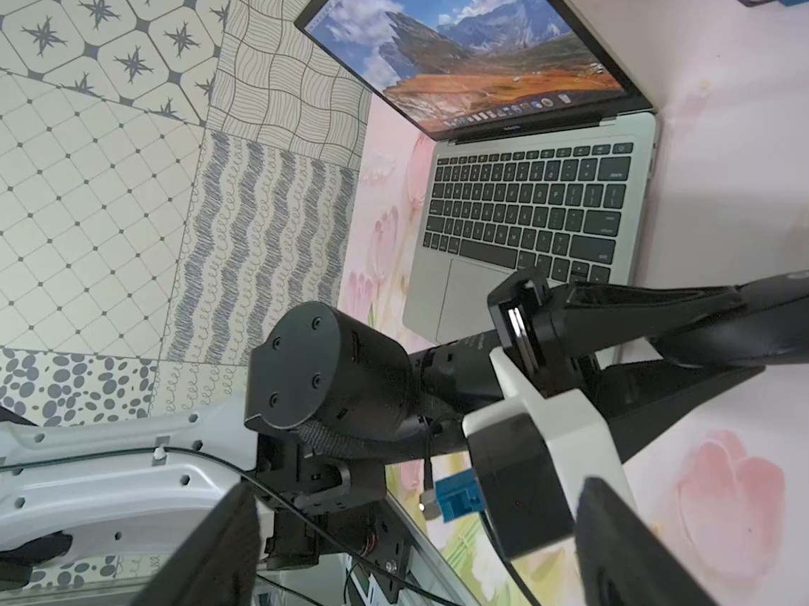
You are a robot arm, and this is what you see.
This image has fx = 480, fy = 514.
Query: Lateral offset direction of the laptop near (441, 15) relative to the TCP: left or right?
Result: right
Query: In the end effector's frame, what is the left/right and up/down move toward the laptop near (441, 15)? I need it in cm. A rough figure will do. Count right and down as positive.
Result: (2, -7)
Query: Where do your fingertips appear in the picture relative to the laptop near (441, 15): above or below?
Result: below
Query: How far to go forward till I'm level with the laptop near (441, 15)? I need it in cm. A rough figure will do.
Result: 32
